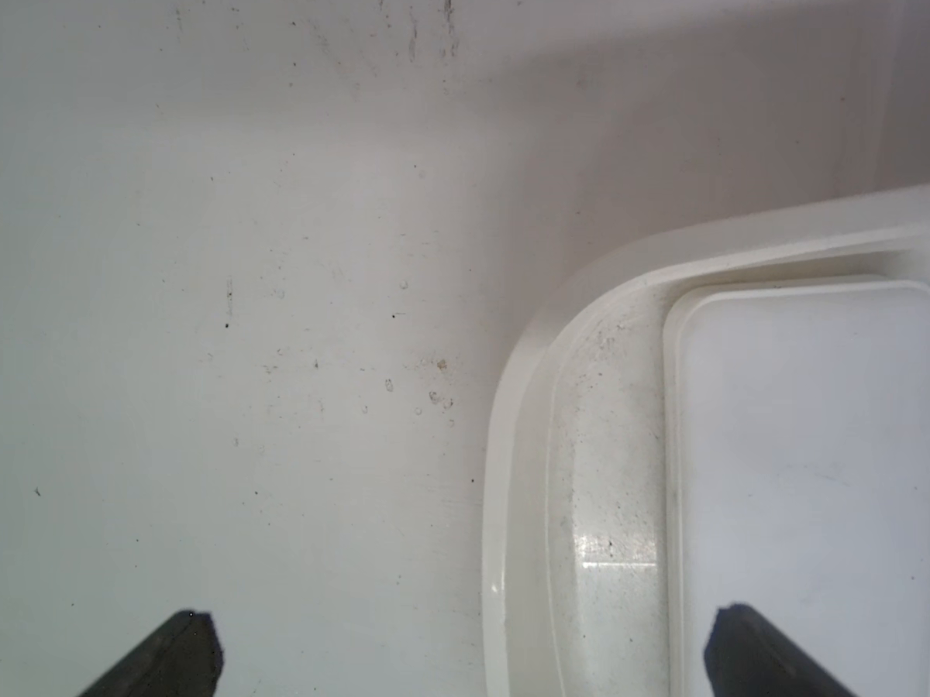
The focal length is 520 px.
The distance separating the white pencil case at column 810, row 507 from the fingertips is 0.16 metres.
